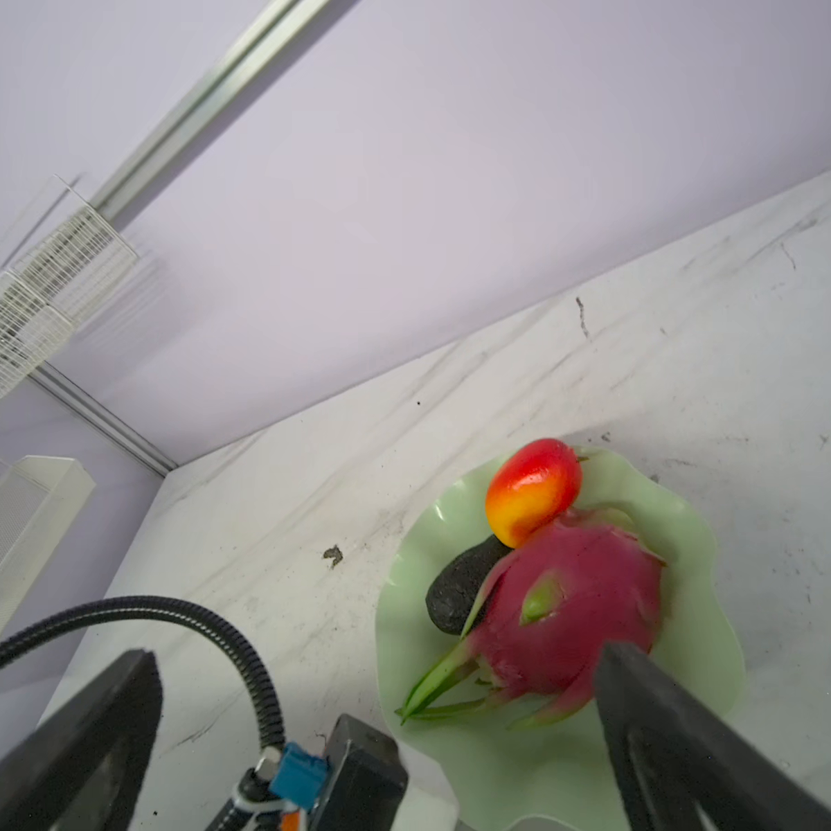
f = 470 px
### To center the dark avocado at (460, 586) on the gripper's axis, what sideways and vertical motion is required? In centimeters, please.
In the end effector's frame, pointing the fingers straight at the dark avocado at (460, 586) calls for a shift of 7cm to the right and 18cm down.

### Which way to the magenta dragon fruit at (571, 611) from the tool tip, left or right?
Right, I think.

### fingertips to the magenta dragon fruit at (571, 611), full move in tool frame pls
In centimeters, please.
Shift 11cm to the right, 13cm down and 12cm forward.

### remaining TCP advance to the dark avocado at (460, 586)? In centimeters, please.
Approximately 18cm.

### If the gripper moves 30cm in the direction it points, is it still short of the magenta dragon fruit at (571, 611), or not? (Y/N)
N

